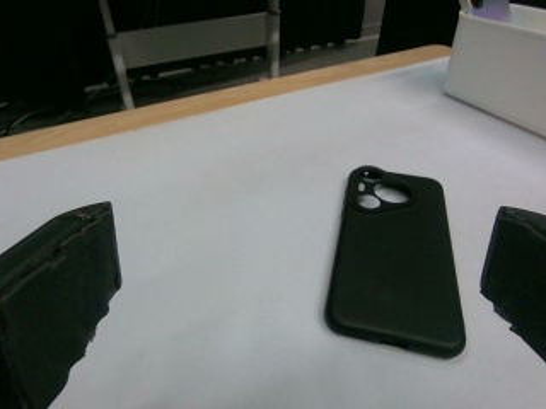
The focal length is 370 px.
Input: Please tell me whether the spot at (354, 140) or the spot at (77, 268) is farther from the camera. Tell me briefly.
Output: My answer is the spot at (354, 140).
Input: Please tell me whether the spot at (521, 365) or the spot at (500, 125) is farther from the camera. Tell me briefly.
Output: My answer is the spot at (500, 125).
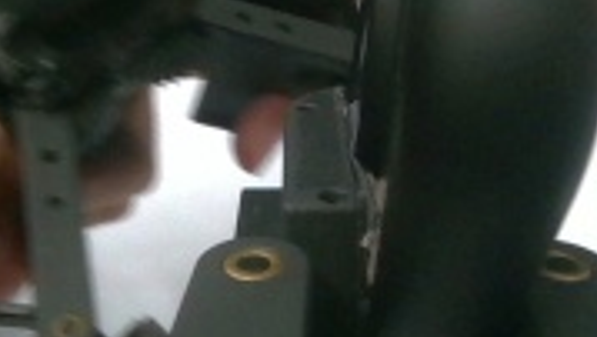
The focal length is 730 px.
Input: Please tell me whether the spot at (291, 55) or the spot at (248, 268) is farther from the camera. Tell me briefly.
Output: My answer is the spot at (291, 55).
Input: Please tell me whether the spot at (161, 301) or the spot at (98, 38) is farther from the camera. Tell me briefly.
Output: My answer is the spot at (161, 301).
